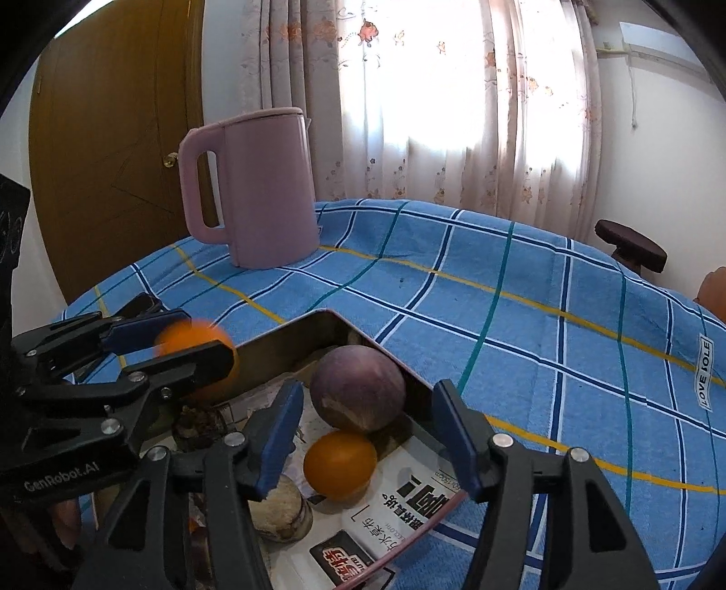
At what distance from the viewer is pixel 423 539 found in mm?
106

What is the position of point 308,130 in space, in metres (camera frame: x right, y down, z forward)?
(-0.199, -0.632, 0.803)

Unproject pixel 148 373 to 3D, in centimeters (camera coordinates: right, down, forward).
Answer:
(-8.4, 2.4, 8.2)

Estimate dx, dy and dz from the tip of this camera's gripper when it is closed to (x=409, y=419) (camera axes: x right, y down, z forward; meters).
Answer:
(0.027, 0.032, 0.038)

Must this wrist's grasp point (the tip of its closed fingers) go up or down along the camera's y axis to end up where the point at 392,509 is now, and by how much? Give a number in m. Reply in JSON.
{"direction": "down", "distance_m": 0.067}

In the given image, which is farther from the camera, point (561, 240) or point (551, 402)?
point (561, 240)

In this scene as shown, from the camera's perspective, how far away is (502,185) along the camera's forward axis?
1175 mm

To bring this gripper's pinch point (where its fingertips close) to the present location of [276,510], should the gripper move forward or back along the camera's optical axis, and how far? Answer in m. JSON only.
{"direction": "back", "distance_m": 0.033}

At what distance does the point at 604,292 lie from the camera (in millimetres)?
222

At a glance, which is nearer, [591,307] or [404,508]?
[404,508]

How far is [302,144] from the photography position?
12.22 inches

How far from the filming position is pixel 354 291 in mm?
297

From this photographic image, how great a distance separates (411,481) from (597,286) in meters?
0.277

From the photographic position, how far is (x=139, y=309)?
0.274 meters

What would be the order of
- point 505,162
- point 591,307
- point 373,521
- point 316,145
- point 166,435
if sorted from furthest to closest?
point 505,162 > point 316,145 > point 591,307 > point 166,435 > point 373,521

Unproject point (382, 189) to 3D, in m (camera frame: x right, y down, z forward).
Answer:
(0.061, -0.463, 0.983)

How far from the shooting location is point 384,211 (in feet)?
1.245

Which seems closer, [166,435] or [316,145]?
[166,435]

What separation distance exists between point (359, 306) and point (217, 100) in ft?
3.080

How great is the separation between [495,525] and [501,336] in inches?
8.29

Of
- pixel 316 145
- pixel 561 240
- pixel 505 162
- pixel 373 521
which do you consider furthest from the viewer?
pixel 505 162

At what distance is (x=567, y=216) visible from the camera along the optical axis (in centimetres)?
148.0

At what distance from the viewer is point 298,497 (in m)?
0.104

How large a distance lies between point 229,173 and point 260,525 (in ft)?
1.188

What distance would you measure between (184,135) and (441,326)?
103.9 cm

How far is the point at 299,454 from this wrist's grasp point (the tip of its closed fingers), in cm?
6.8

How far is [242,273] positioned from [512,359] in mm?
333
